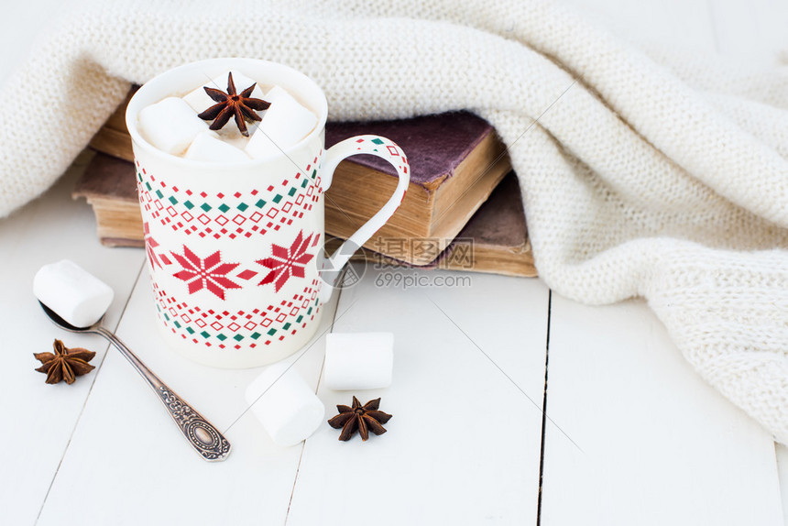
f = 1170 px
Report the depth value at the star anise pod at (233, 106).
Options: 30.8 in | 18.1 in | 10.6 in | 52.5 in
18.1 in
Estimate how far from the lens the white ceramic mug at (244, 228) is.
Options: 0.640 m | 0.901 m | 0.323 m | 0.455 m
0.455 m
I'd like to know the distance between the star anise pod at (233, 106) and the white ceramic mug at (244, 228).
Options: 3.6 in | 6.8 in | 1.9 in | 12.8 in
1.9 in
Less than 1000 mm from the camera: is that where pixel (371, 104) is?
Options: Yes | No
Yes
